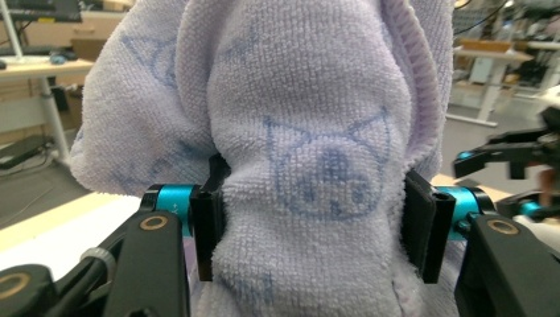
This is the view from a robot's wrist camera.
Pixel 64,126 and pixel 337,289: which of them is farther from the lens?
Between pixel 64,126 and pixel 337,289, the object deeper in the scene is pixel 64,126.
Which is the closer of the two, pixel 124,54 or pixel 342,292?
Comparing pixel 124,54 and pixel 342,292, the smaller distance from the camera belongs to pixel 342,292.
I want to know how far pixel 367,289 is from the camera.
Pixel 367,289 is at a depth of 6.8 centimetres.
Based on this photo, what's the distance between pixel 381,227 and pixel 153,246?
distance from pixel 381,227 to pixel 153,246 is roughly 5.4 centimetres
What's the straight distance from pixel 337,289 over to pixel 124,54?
Taking depth into account, pixel 337,289 and pixel 124,54 are 9.3 centimetres apart.
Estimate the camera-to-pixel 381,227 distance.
The estimated depth of pixel 381,227 from the camera is 7.4 centimetres.
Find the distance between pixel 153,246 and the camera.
Pixel 153,246 lies at roughly 6.1 centimetres from the camera.
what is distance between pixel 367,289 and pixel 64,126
Taking depth into account, pixel 367,289 and pixel 64,126 are 250.4 centimetres apart.
